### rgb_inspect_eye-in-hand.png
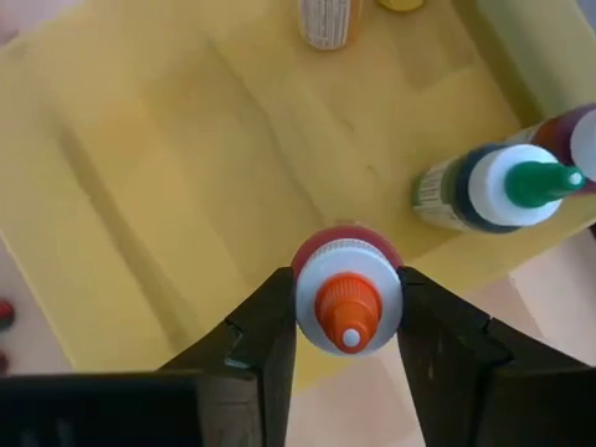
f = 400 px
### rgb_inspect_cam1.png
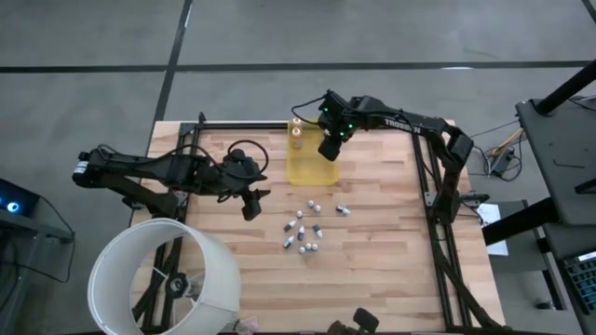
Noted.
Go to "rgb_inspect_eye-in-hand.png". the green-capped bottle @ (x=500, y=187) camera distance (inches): 5.1
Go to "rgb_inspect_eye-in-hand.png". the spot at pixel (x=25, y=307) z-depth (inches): 9.5
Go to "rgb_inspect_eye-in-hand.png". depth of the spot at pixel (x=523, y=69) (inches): 8.1
